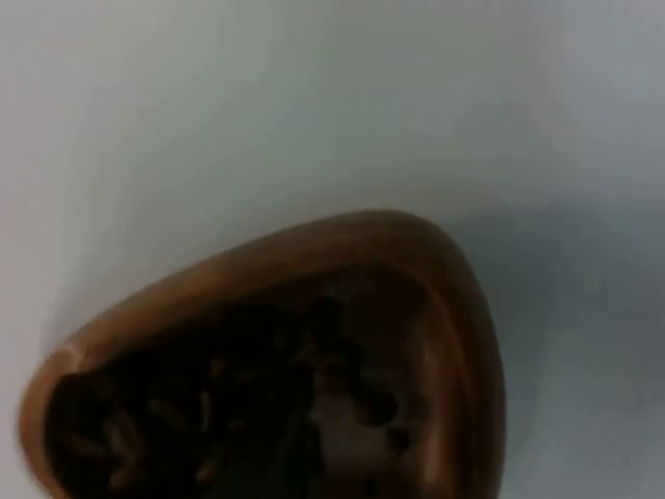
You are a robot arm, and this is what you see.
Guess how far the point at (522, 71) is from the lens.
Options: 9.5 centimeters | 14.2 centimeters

14.2 centimeters

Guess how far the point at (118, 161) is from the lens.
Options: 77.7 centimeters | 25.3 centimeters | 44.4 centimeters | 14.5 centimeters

14.5 centimeters

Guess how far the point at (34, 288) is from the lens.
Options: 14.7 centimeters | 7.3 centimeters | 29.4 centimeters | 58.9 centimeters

14.7 centimeters

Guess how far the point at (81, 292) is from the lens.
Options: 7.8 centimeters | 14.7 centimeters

14.7 centimeters

